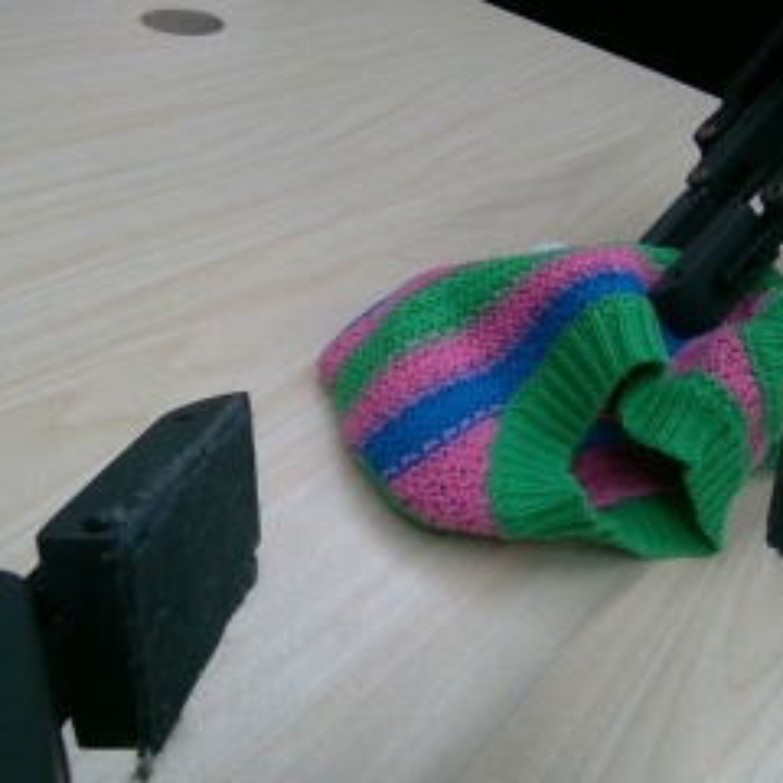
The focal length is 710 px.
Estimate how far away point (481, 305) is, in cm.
20.3
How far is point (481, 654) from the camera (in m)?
0.17
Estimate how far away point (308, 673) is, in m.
0.16
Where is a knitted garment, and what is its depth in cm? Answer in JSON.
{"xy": [546, 422], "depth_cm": 18.6}
